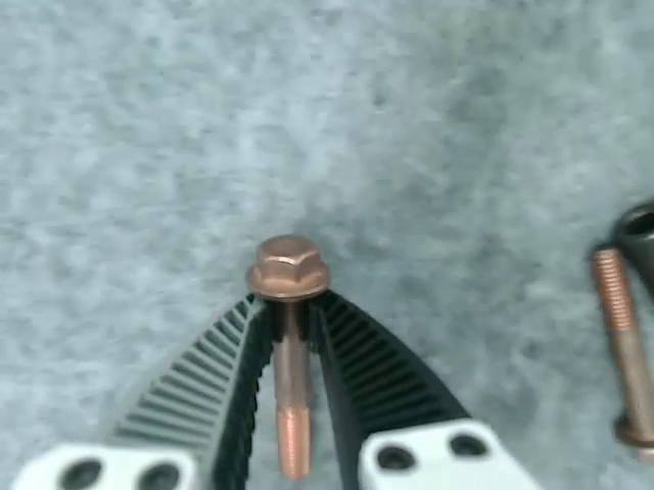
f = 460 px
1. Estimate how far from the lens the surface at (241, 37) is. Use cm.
It's 12.0 cm away.
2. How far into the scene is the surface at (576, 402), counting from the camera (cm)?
Approximately 14.5 cm.
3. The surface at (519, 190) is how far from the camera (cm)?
Depth: 13.2 cm.
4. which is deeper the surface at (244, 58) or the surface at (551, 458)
My answer is the surface at (551, 458).
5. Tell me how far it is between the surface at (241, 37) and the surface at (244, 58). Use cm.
approx 0.5 cm
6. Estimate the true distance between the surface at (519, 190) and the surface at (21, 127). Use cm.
Roughly 13.4 cm.
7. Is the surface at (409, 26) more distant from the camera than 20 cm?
Nope
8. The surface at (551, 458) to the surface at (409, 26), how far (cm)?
It comes to 13.8 cm.
